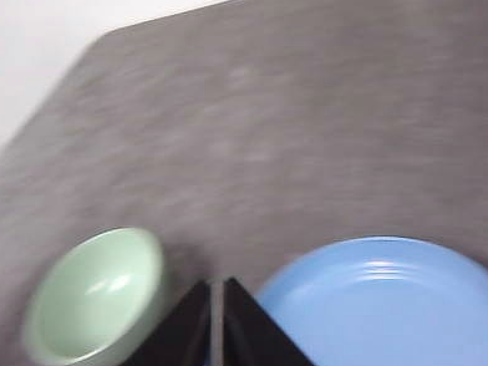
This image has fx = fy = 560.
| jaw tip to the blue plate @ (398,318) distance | 31.1 cm |
